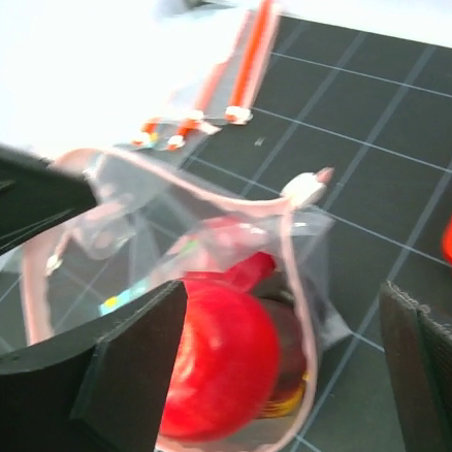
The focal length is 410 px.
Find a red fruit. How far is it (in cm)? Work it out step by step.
Pixel: (227, 359)
Edges: (212, 439), (237, 290)
Size in pixels = sqrt((237 - 212)^2 + (439 - 290)^2) = 151 px
Physical size ≈ 6.5 cm
Distance from the camera = focal length * physical size / size in pixels = 410 * 6.5 / 151 = 17.6 cm
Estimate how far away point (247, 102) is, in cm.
57.3
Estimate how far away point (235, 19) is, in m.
0.66
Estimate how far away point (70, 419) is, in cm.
7.2
